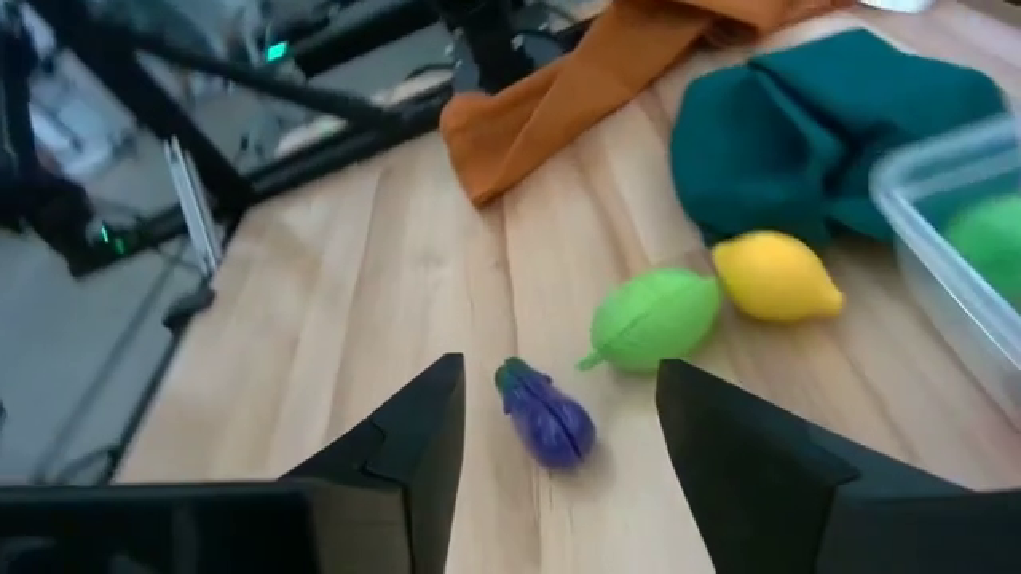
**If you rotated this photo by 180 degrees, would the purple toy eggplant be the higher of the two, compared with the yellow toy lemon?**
yes

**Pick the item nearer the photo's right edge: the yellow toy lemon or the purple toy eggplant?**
the yellow toy lemon

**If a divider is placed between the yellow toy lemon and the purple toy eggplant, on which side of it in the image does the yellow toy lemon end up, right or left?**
right

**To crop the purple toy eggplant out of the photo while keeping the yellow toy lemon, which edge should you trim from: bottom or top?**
bottom

